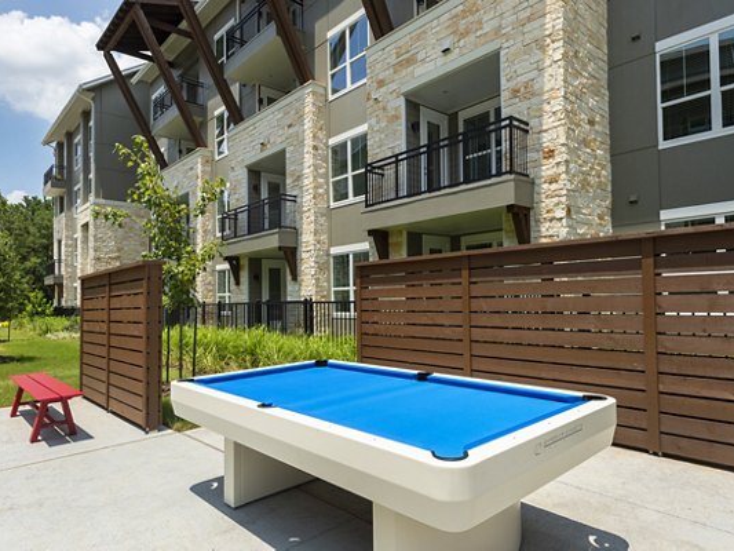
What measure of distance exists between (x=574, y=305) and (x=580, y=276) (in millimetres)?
324

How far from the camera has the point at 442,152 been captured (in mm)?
12619

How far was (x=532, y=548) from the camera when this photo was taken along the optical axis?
3.09 metres

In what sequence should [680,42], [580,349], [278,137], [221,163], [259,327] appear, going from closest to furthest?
[580,349] < [680,42] < [259,327] < [278,137] < [221,163]

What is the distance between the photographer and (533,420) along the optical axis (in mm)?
2652

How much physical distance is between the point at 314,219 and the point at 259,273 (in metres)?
4.99

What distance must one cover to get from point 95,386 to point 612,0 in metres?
12.8

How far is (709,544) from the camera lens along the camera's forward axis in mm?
3075

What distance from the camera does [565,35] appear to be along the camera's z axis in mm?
9458

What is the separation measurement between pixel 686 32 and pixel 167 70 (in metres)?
18.3

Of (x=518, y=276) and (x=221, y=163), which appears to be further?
(x=221, y=163)

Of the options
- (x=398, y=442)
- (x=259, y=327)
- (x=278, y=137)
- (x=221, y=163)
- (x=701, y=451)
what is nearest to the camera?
(x=398, y=442)

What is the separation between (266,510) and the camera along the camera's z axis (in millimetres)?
3737

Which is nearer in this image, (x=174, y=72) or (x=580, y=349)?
(x=580, y=349)

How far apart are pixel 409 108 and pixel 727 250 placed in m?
9.58

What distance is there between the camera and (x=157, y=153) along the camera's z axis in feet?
78.6

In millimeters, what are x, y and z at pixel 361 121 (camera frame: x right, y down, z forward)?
(-163, -4606, 14421)

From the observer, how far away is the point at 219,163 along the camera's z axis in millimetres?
21053

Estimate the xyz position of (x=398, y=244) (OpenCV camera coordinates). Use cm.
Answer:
(83, -81, 1259)

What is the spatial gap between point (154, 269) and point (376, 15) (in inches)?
412

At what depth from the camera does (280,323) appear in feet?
48.3

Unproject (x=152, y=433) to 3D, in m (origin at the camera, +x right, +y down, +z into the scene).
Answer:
(-2.64, 1.93, 5.90)
